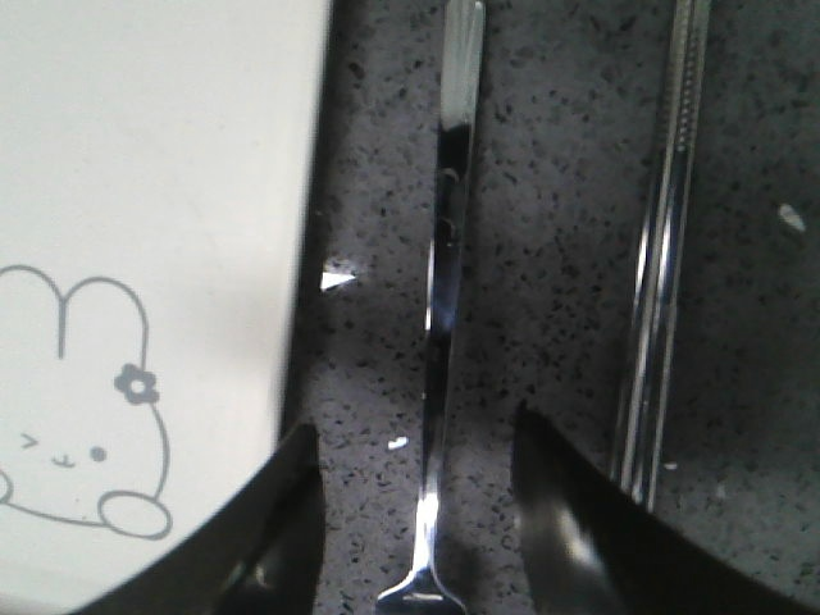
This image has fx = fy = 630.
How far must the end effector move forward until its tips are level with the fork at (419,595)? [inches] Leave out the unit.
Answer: 1.2
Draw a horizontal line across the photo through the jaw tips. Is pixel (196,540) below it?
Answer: yes
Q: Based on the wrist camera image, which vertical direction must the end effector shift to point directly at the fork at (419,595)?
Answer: down
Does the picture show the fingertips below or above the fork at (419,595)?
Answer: above
